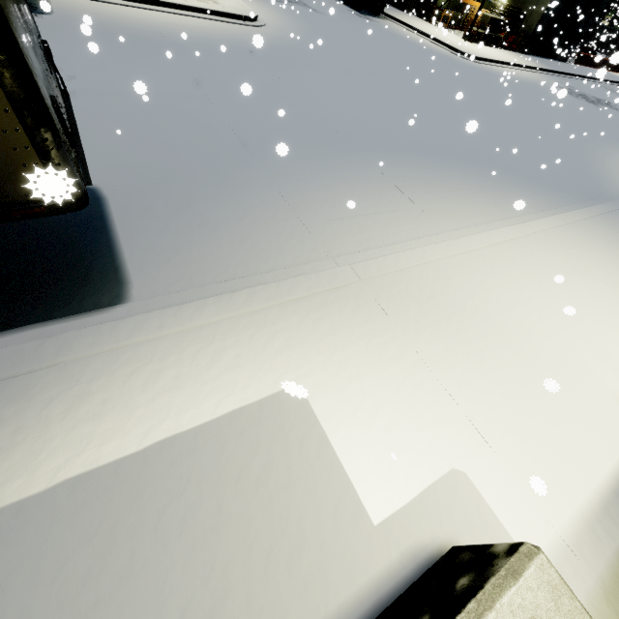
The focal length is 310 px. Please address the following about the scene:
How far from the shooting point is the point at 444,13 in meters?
26.9

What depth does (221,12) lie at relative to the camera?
13477 millimetres

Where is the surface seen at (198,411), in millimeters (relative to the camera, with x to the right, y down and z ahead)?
(-1067, 983, 2982)

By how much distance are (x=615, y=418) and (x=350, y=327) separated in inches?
145

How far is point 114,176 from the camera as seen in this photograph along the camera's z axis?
17.5 ft

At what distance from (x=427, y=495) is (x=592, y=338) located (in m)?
4.18

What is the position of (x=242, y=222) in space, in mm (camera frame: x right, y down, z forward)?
(-1152, -1484, 5305)

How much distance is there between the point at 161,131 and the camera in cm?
662

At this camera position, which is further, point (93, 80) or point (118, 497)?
point (93, 80)

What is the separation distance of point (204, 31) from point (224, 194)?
36.0ft

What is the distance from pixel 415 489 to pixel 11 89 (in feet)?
14.5

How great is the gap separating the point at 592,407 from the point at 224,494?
15.4ft

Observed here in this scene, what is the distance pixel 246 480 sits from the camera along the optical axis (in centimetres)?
272

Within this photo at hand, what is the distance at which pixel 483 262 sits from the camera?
18.7ft

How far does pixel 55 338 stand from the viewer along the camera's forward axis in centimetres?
308

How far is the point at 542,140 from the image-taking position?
1276 cm

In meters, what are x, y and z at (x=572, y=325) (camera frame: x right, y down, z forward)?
(4.33, 0.26, 5.10)

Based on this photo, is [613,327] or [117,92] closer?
[613,327]

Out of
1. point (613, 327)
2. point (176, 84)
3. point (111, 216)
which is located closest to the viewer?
point (111, 216)

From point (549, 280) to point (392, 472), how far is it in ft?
16.7

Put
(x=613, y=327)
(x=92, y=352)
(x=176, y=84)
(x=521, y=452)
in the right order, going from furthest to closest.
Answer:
1. (x=176, y=84)
2. (x=613, y=327)
3. (x=521, y=452)
4. (x=92, y=352)

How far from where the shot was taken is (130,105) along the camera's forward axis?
23.0 feet

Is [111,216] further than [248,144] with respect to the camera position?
No
